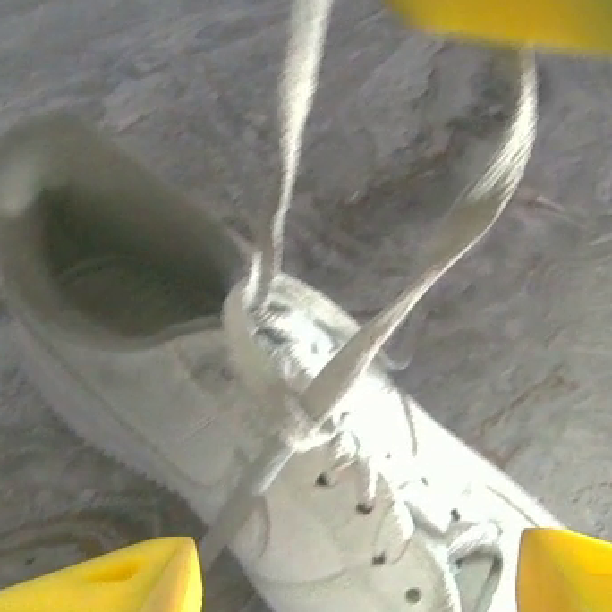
Would a sideways shift to the camera's left take the gripper away from or toward the shoe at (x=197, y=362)?

Toward

With the picture turned half a revolution, where would the gripper lie relative to the shoe, left or right?

Left

